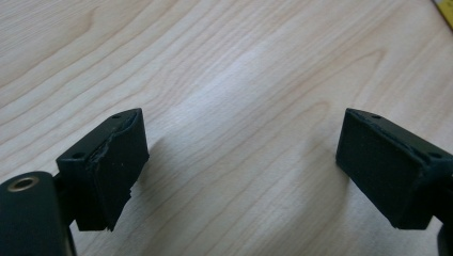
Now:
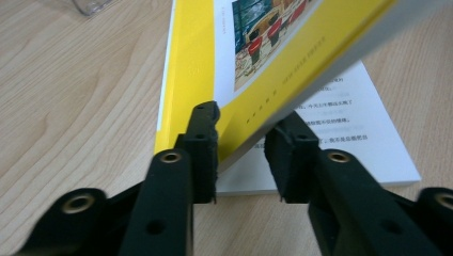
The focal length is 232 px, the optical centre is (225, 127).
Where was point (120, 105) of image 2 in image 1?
[188, 18]
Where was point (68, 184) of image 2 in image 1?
[109, 99]
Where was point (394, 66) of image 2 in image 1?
out of view
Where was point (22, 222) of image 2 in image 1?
[47, 131]
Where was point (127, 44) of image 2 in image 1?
out of view
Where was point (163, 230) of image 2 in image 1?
on the gripper
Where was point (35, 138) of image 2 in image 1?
[76, 33]
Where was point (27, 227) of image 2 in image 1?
[51, 139]
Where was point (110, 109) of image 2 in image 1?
[175, 21]
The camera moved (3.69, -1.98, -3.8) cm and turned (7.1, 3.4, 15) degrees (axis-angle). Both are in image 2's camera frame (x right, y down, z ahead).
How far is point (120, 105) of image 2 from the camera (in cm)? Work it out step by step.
Match in image 1: (188, 18)
Lens distortion: small
With the camera's turn undone = (188, 18) rotated by (-7.1, -3.4, -15) degrees = (153, 64)
Disparity in y = 64 - 105 = -41 px
Pixels from centre = 64 - 127 = -63 px
Depth = (focal length · move down - pixels from centre · move ahead) / disparity = (232 · (-1.98) - (-63) · (-3.8)) / (-41) = (-459.36 - 239.4) / (-41) = -698.76 / (-41) = 17.0 cm
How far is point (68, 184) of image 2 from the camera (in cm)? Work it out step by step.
Match in image 1: (109, 99)
Lens distortion: small
With the camera's turn undone = (109, 99) rotated by (-7.1, -3.4, -15) degrees = (92, 161)
Disparity in x = 92 - 68 = 24 px
Pixels from centre = 92 - 225 = -133 px
Depth = (focal length · move right - pixels from centre · move ahead) / disparity = (232 · 3.69 - (-133) · (-3.8)) / 24 = (856.08 - 505.4) / 24 = 350.68 / 24 = 14.6 cm
